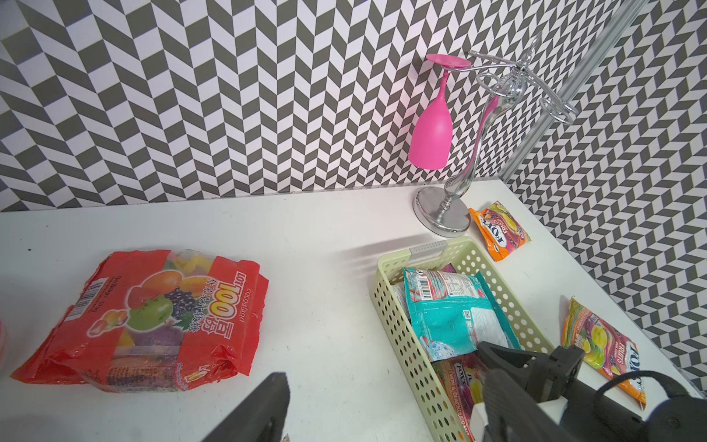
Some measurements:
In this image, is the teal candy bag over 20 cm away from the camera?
yes
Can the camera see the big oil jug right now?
no
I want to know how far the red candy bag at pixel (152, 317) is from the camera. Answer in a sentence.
The red candy bag at pixel (152, 317) lies at roughly 26.5 cm from the camera.
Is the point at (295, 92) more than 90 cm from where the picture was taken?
no
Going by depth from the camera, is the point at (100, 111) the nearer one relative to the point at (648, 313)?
yes
